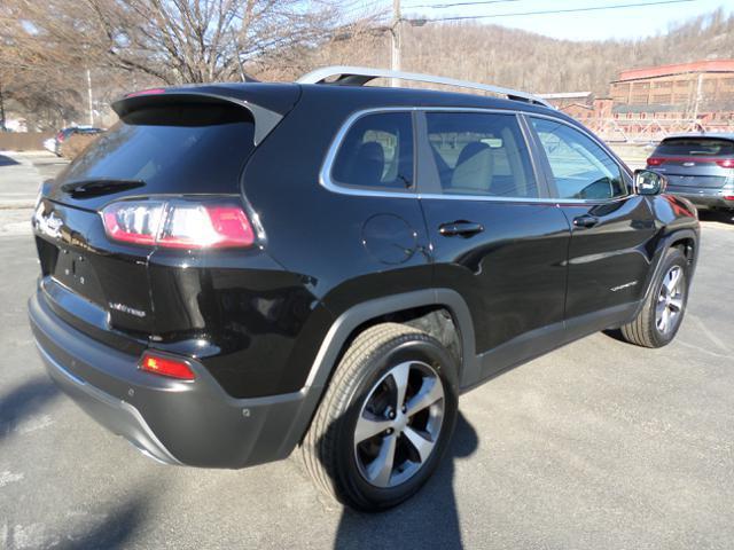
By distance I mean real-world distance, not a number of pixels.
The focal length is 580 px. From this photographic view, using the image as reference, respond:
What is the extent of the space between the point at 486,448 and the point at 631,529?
2.59 ft

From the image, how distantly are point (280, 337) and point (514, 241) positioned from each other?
4.58 ft

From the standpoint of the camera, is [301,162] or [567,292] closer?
[301,162]

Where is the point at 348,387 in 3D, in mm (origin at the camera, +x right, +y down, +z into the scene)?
(-74, 440, 2266)

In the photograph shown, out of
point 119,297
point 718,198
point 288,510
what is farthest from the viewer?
point 718,198

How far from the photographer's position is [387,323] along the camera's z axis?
253 cm

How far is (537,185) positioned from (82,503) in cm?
272

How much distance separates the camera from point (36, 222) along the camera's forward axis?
2.82 metres

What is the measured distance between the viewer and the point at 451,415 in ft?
8.96

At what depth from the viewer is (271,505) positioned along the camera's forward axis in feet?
8.41

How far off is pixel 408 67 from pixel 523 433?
95.6 ft

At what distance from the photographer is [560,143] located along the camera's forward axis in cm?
351

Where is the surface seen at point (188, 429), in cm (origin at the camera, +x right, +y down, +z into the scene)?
(-62, 54, 203)

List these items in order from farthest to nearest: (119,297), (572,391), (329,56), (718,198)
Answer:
(329,56)
(718,198)
(572,391)
(119,297)

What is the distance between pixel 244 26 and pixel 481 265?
12.3 m

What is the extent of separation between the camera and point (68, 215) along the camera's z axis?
2.40 meters

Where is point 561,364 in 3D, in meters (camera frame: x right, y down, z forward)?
(1.42, 0.66, 4.23)

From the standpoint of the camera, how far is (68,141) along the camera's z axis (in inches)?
977

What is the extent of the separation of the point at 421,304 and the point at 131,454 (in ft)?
5.46

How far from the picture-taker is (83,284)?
2373mm

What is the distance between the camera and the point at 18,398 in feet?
11.3

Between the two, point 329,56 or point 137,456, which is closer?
point 137,456

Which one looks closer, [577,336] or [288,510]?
[288,510]
